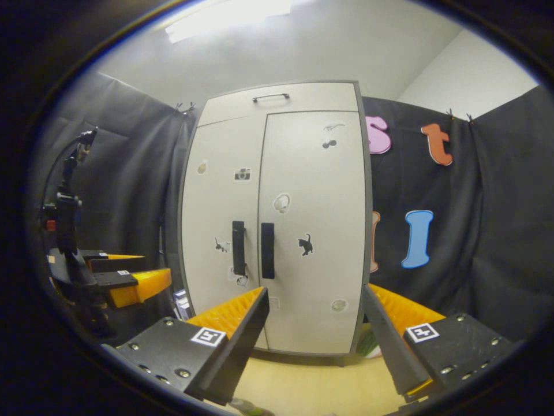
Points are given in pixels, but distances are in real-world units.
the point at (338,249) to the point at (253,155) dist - 35.0cm
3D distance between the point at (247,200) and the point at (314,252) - 22.2cm
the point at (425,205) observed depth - 65.4cm
